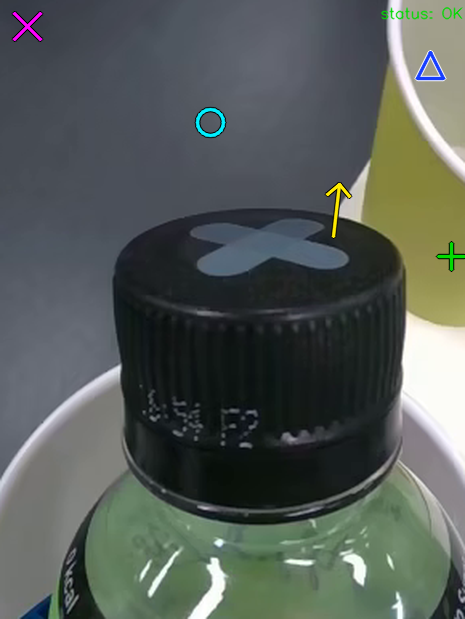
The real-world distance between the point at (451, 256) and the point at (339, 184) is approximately 1.0m.
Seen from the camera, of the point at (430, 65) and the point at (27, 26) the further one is the point at (27, 26).
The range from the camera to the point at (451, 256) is 0.4m.
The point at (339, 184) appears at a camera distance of 1.4m.
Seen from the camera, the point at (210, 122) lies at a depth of 1.4m.
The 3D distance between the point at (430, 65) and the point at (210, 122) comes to 1.1m.
